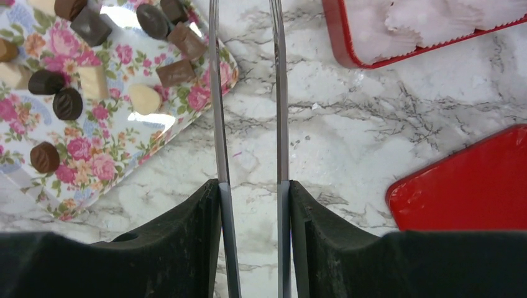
- If the image were rotated a full 360 degrees, which side would the red box seen at (x=345, y=55) be on, right or left?
- Right.
- If the camera pans left, does the red box seen at (x=345, y=55) leave the frame later or earlier than whatever is at the centre right now?
- Earlier.
- Pushed sideways the short way to the frame's border, which border does the flowered tray seen at (x=107, y=142) hit, left or right?
- Left.
